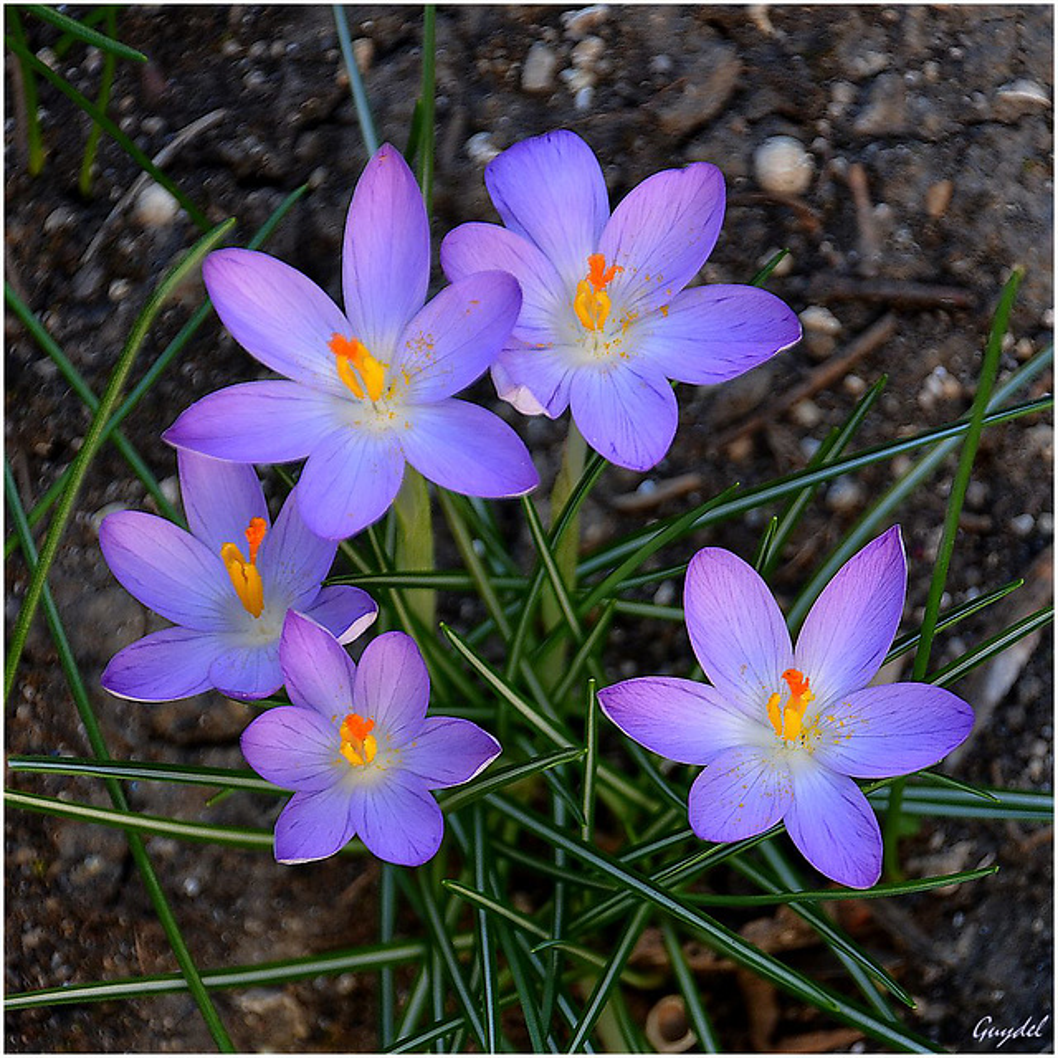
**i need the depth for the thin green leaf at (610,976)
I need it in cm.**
~26.3 cm

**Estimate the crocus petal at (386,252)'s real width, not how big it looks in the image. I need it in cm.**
~1.2 cm

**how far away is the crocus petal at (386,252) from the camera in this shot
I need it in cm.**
~25.0 cm

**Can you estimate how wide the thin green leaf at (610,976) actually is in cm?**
~0.3 cm

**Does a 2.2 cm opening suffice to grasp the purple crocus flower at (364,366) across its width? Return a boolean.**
False

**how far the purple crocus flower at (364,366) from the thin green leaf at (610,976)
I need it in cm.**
~9.7 cm

